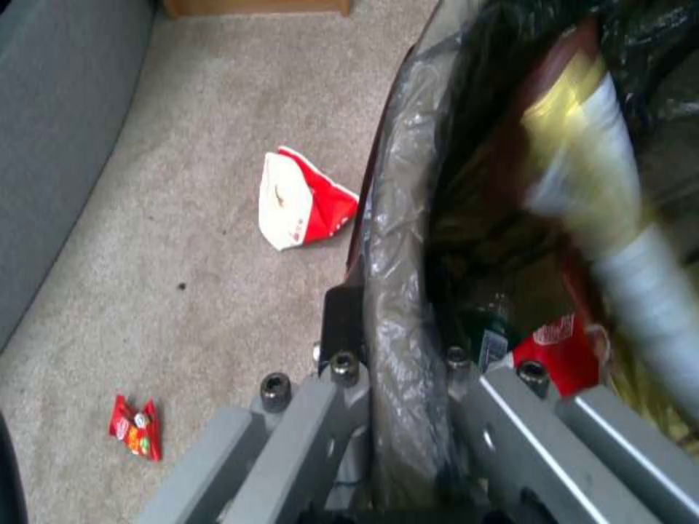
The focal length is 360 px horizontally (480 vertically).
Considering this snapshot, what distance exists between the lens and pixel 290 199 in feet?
1.633

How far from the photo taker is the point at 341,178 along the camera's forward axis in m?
0.528

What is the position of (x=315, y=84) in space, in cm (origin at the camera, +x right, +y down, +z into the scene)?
(-5.7, -24.4, 63.6)

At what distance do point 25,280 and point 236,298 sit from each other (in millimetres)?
304

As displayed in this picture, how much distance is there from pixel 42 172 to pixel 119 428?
0.304m

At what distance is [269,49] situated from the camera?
2.263 ft

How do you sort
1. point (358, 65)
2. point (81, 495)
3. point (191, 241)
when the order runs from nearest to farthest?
1. point (81, 495)
2. point (191, 241)
3. point (358, 65)

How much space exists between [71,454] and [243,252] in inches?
10.35

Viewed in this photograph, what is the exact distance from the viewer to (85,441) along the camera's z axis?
1.348ft

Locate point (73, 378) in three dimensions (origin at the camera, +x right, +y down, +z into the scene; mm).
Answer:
(-346, 106, 445)

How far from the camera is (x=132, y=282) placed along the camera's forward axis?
0.494m

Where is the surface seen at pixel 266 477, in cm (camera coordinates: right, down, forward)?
(-1.6, 3.2, 7.2)

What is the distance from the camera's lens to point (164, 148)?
59.9 centimetres

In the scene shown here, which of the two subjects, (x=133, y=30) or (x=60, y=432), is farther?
(x=133, y=30)

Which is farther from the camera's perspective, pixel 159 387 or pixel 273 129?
pixel 273 129

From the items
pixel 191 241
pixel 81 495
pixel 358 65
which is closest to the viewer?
pixel 81 495

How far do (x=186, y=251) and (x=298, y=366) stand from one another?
0.219m

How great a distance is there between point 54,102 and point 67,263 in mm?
175

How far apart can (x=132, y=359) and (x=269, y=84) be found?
0.414m

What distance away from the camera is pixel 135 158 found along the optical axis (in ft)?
1.951

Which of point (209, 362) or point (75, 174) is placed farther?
point (75, 174)

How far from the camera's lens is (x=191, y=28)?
0.742 m

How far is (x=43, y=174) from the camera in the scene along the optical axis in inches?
19.61
